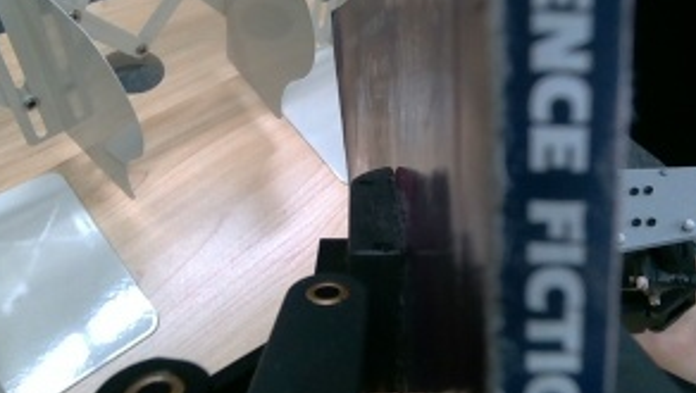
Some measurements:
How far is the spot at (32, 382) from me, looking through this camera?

28.8 cm

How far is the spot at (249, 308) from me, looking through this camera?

33.5 cm

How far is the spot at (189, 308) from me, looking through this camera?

32.7 cm

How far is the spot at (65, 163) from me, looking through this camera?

36.1 cm

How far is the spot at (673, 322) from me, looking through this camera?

29.8 cm

